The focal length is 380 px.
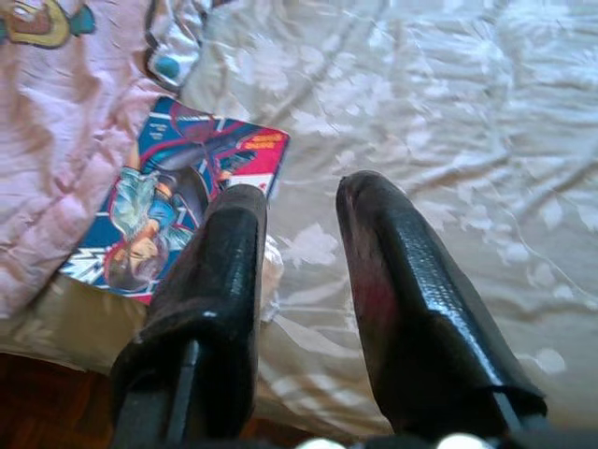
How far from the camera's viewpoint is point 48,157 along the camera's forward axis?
15.08 inches

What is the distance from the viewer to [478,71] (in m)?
0.455

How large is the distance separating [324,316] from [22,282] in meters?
0.277

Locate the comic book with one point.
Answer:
[178, 210]

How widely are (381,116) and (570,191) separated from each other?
0.212 m

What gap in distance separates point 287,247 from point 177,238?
10.4cm

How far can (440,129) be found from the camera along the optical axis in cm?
42.1

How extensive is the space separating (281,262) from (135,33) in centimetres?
31.9

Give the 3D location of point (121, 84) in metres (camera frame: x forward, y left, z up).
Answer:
(0.418, 0.194, 0.152)

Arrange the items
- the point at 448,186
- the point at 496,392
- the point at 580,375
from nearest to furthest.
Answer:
the point at 496,392 < the point at 580,375 < the point at 448,186

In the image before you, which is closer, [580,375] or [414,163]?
[580,375]

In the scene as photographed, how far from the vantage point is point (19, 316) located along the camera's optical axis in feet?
1.178

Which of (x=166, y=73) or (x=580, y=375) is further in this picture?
(x=166, y=73)

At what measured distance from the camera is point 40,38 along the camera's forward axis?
16.43 inches

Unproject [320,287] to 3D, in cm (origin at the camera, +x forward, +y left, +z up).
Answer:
(35.1, -2.4, -6.3)

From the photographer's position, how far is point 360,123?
0.426 meters

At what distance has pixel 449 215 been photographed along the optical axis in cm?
37.8

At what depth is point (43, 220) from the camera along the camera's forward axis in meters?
0.358
